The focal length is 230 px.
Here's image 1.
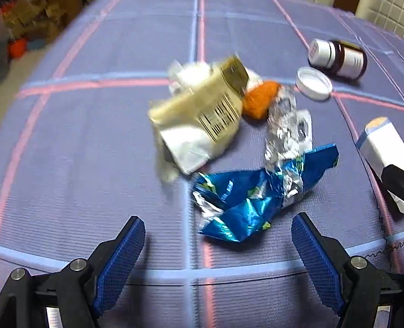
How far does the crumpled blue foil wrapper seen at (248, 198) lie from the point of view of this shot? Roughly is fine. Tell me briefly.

Around 12cm.

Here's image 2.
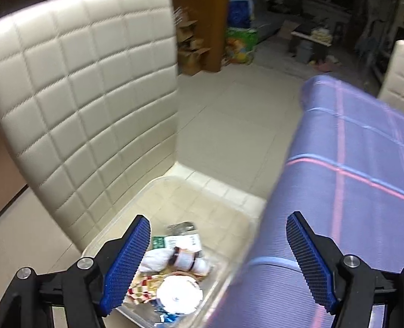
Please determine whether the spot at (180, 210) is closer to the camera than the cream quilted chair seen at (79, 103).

no

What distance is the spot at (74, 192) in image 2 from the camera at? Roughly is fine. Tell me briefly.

Somewhere near 37cm.

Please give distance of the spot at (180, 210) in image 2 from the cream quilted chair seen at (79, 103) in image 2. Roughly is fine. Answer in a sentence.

It's about 32cm.

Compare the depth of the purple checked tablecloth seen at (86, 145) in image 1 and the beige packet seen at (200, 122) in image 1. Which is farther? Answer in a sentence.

My answer is the purple checked tablecloth.

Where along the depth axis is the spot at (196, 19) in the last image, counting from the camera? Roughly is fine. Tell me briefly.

Roughly 192cm.

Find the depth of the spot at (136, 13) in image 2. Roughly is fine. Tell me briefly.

34cm, roughly.

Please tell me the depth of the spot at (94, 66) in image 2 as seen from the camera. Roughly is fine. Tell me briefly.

33cm or so.

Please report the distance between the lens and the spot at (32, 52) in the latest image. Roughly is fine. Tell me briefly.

Depth: 22cm.

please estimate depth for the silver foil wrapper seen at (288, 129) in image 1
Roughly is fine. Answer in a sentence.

Its depth is about 15cm.

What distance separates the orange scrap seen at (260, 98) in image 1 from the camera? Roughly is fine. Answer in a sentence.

The depth is 17cm.

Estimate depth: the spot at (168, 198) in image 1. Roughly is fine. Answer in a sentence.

It's 14cm away.

